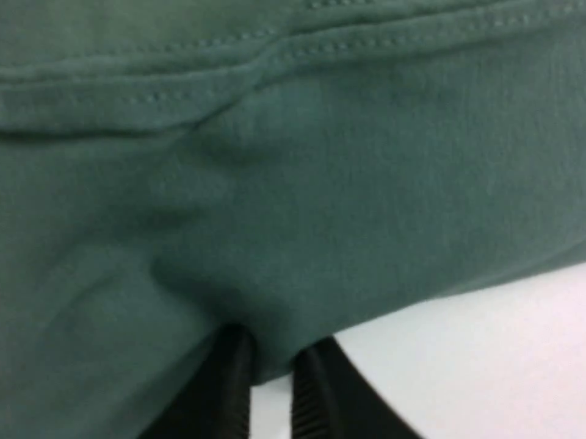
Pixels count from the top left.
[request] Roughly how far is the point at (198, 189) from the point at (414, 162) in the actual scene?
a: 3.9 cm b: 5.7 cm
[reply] a: 3.9 cm
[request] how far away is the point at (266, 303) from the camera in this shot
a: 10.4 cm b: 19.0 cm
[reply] a: 10.4 cm
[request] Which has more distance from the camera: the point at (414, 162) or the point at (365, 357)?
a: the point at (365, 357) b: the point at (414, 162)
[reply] a: the point at (365, 357)
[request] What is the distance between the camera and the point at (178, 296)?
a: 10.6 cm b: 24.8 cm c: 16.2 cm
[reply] a: 10.6 cm
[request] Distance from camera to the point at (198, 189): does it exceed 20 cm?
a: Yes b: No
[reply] b: No
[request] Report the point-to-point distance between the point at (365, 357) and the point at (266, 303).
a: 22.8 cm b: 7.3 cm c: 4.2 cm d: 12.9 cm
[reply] c: 4.2 cm
